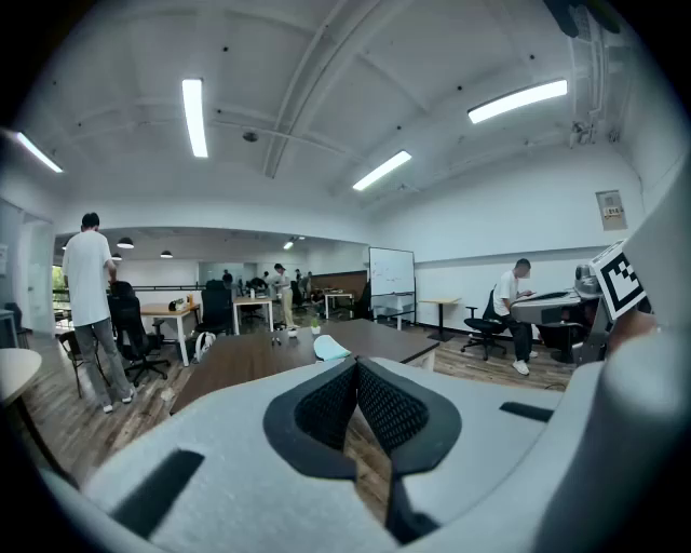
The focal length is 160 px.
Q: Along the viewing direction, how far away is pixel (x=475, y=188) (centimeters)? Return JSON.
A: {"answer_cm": 230}
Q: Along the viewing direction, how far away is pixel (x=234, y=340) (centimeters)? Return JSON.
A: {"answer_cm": 86}
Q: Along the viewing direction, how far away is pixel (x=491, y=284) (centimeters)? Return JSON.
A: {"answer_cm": 227}
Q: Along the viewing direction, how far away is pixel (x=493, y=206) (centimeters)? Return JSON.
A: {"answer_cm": 209}
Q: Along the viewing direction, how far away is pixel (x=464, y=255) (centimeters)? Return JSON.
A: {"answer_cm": 260}
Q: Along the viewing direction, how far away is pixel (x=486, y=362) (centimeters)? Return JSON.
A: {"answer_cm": 160}
